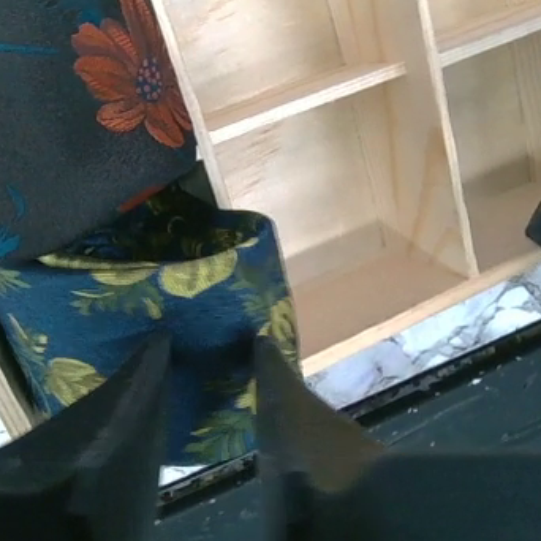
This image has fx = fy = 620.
The wooden tray at (415, 60) lies at roughly 19 cm from the camera.
The arm's lateral step to align the jaws with the wooden tray at (415, 60) is 6 cm to the right.
